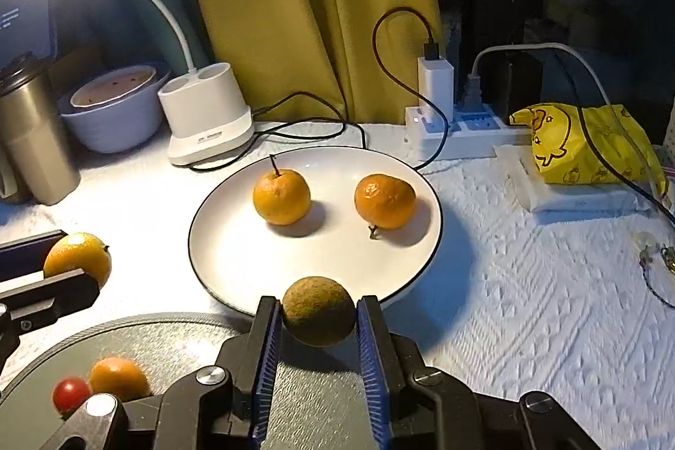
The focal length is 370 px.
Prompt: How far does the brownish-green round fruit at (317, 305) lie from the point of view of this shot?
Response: 4.4 inches

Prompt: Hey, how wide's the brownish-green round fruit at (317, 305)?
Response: 0.9 inches

